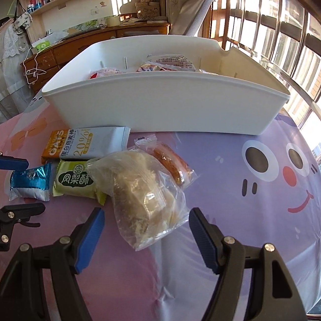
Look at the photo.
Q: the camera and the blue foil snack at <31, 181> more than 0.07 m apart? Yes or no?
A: yes
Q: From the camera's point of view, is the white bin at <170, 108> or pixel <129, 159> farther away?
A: My answer is the white bin at <170, 108>.
